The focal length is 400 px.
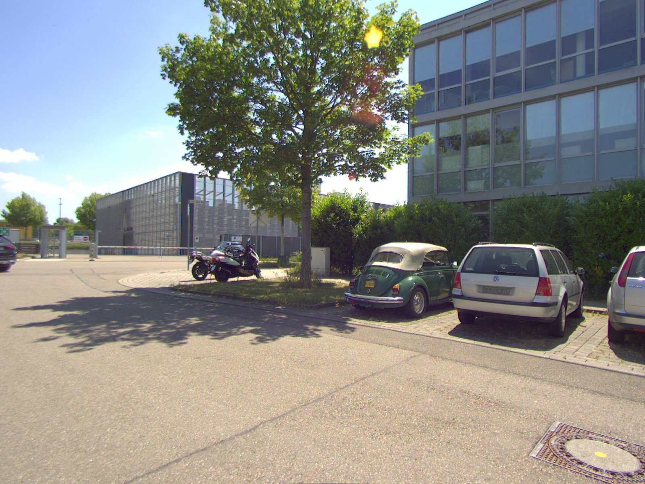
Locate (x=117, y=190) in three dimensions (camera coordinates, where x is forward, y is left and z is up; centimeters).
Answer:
(5960, 3025, 736)

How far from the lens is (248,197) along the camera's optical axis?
2231 cm

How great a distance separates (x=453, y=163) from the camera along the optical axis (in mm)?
17259

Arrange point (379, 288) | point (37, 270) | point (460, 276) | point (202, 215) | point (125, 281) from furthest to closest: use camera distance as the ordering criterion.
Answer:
point (202, 215), point (37, 270), point (125, 281), point (379, 288), point (460, 276)

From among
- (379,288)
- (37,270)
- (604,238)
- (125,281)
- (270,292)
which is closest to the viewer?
(379,288)

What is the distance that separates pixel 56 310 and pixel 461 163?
15144 mm

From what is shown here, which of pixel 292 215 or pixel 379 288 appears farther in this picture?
pixel 292 215

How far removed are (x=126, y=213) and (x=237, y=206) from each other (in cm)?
1836

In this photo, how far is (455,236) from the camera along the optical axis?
13.1 metres

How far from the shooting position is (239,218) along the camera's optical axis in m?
49.7

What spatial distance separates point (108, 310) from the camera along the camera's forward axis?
7624 mm

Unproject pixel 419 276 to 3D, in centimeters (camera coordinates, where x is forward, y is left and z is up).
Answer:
(795, -195, -68)

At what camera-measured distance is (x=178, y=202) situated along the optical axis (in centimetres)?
4437

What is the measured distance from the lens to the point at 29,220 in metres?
78.8

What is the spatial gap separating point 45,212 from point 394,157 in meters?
80.2

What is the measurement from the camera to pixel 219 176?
4771 centimetres

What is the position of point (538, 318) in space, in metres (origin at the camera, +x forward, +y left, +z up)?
(6.43, -3.55, -1.21)

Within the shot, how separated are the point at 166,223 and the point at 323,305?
42024 mm

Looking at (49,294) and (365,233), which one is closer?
(49,294)

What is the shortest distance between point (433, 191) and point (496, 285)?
38.6ft

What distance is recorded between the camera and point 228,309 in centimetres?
795

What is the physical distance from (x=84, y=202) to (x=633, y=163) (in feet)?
276

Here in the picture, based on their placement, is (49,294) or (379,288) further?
(49,294)
